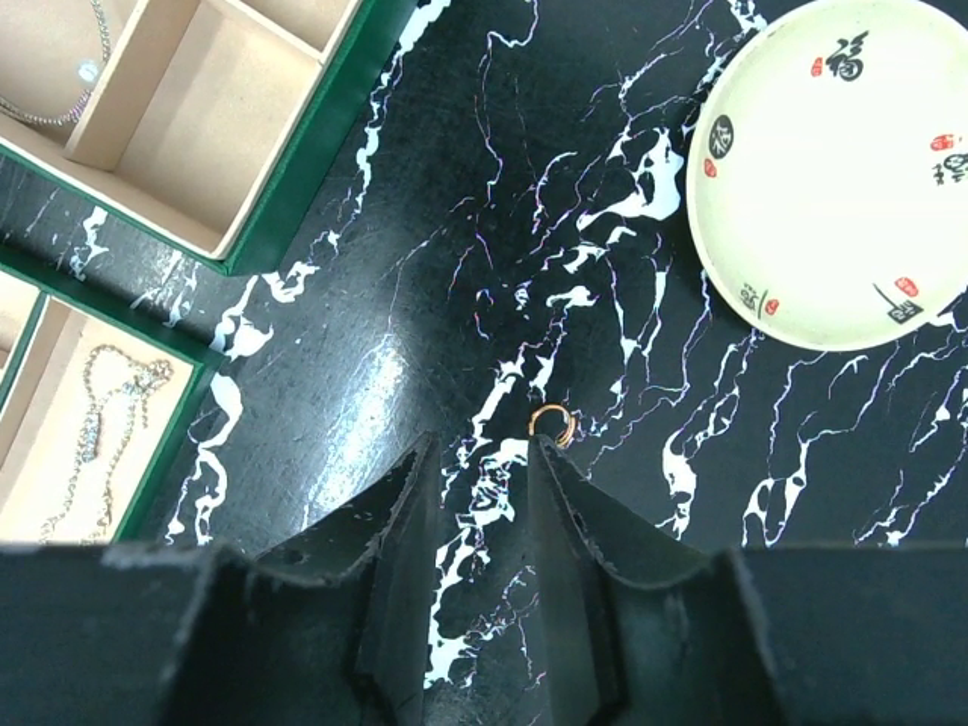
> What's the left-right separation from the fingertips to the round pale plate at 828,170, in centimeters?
15.8 centimeters to the right.
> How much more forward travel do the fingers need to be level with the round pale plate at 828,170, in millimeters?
163 millimeters from the fingertips.
